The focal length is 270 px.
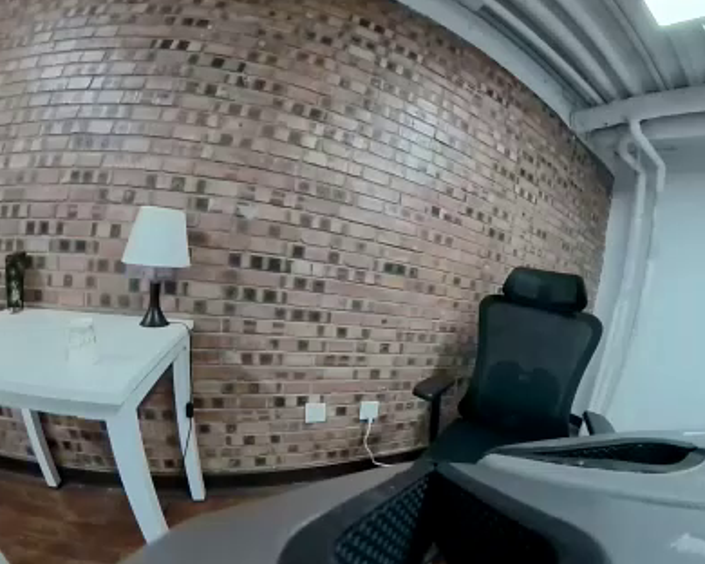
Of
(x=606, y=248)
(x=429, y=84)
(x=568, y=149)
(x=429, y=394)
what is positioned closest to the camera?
(x=429, y=394)

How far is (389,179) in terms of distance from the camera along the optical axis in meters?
1.190

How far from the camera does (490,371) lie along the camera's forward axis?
0.998 meters

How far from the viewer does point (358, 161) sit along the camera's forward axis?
3.766 ft

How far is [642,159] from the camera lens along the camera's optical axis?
1.372 metres

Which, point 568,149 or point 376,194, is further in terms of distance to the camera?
point 568,149

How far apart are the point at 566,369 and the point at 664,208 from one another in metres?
1.884

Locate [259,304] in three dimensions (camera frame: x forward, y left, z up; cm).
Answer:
(107.6, 35.9, -8.0)

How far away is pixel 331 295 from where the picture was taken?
3.784 ft

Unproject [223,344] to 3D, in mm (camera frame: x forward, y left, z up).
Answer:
(1042, 504, -223)

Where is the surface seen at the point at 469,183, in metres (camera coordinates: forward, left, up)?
(1.310, -0.571, 0.527)

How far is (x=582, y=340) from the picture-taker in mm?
818

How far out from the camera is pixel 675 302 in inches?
44.88

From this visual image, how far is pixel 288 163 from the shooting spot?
107.1cm

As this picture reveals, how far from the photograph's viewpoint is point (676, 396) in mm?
980

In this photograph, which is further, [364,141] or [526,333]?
[364,141]

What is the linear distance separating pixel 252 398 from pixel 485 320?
41.14 inches

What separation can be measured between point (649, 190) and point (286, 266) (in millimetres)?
2675

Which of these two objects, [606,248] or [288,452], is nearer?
[288,452]

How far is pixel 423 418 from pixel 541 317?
83.6 centimetres

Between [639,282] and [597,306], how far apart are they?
0.451 meters

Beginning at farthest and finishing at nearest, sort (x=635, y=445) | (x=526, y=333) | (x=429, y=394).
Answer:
1. (x=526, y=333)
2. (x=429, y=394)
3. (x=635, y=445)

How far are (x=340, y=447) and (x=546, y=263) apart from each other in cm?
171.1
